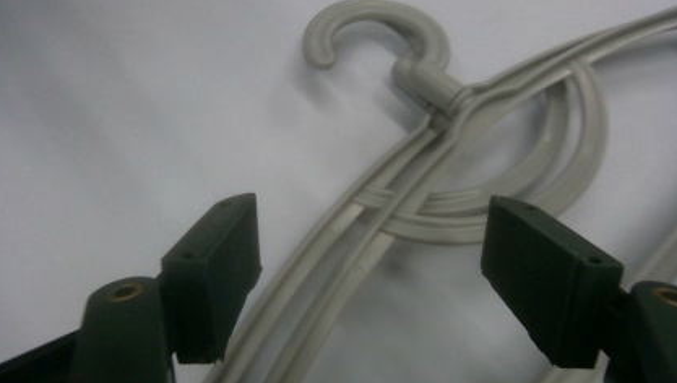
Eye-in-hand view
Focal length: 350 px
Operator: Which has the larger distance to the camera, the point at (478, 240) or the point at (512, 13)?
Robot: The point at (512, 13).
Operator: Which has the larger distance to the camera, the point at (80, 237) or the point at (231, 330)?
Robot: The point at (80, 237).
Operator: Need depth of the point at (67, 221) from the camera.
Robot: Around 13.9cm.
